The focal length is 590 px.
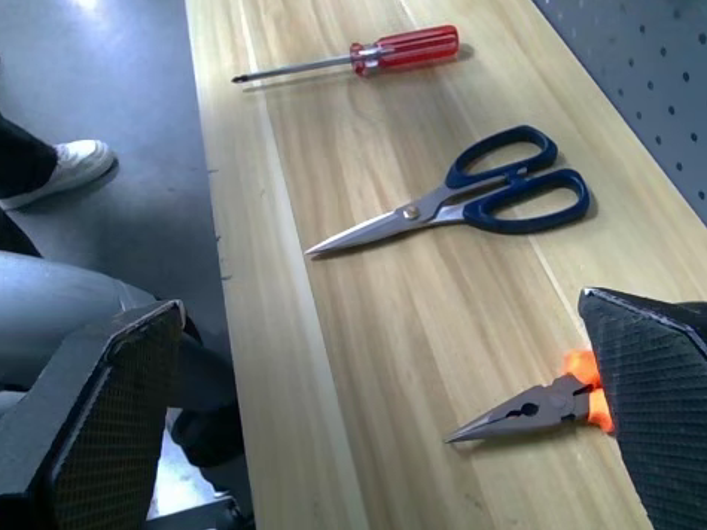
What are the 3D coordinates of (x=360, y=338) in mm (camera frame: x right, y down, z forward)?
(4, 42, 334)

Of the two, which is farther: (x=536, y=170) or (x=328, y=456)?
(x=536, y=170)

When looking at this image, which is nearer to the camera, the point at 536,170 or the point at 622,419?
the point at 622,419

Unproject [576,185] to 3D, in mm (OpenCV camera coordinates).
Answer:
(139, -50, 371)

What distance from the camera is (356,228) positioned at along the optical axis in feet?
1.22

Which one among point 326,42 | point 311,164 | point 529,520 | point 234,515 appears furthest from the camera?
point 234,515

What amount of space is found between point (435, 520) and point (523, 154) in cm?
24.4

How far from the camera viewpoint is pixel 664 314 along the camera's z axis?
0.08 m

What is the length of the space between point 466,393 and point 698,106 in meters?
0.20

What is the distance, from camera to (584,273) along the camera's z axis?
34.1cm

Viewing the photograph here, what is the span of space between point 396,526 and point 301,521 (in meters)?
0.05

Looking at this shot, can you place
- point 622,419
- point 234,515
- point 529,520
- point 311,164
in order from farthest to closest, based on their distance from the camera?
1. point 234,515
2. point 311,164
3. point 529,520
4. point 622,419

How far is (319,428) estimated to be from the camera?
0.31 meters

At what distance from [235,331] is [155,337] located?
266 millimetres

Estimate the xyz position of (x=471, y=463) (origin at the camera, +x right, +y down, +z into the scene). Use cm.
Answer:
(5.8, 9.8, 28.7)

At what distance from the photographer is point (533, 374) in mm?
311

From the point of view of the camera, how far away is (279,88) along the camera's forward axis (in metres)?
0.47

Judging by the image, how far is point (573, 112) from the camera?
16.40 inches

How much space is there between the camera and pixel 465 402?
12.02 inches

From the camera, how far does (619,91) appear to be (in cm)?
40.2

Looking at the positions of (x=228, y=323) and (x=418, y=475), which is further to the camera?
(x=228, y=323)

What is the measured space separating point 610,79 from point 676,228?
0.397 feet

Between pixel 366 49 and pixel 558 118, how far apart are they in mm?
155
